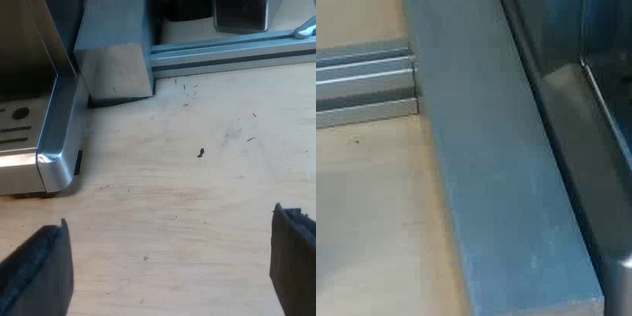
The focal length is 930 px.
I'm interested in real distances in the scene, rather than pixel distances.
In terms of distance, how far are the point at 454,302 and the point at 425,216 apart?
5.6 cm

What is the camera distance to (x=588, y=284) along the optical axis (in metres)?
0.348

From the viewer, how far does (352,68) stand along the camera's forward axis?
506 mm

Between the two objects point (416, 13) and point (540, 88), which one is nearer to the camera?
point (540, 88)

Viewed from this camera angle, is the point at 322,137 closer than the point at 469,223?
No

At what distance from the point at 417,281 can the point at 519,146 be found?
0.078m

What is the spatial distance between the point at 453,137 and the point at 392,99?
106mm

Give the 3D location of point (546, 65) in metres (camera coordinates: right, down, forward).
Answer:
(0.035, -0.044, 0.450)

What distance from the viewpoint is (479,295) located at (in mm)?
346

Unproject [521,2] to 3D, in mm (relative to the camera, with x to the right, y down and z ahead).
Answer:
(24, -78, 475)

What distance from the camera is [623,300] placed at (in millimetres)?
365

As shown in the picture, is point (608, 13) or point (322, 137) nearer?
point (608, 13)

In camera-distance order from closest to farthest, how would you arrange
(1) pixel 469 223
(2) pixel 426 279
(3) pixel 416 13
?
1. (1) pixel 469 223
2. (2) pixel 426 279
3. (3) pixel 416 13

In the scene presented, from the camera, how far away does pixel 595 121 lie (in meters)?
0.417

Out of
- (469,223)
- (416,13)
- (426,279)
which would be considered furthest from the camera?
(416,13)

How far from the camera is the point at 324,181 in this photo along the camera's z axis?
1.554 ft

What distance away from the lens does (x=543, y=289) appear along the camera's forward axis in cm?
34.6

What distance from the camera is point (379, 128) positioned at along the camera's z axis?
503 millimetres

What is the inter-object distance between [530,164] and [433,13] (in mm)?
124

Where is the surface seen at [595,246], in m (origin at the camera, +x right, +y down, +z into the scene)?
(0.048, 0.035, 0.366)

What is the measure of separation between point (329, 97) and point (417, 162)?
2.47 inches

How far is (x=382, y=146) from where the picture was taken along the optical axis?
0.492m

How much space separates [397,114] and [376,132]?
0.060 feet
